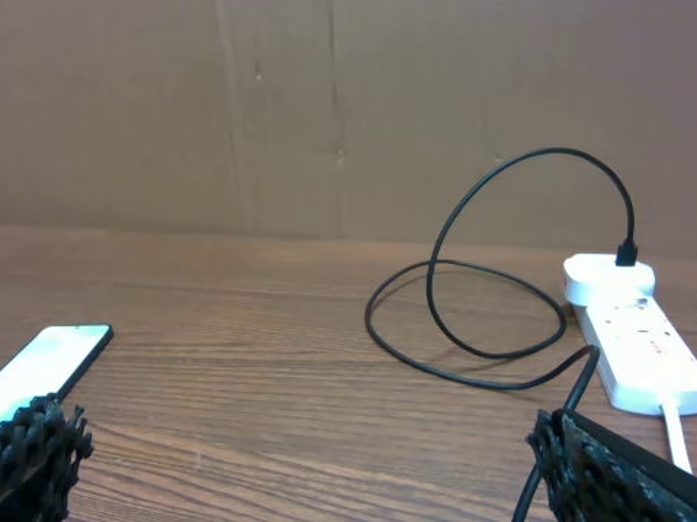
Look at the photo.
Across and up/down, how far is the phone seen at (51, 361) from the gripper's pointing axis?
It's 24.3 cm to the left and 19.1 cm down.
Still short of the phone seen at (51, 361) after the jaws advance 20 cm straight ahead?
Yes
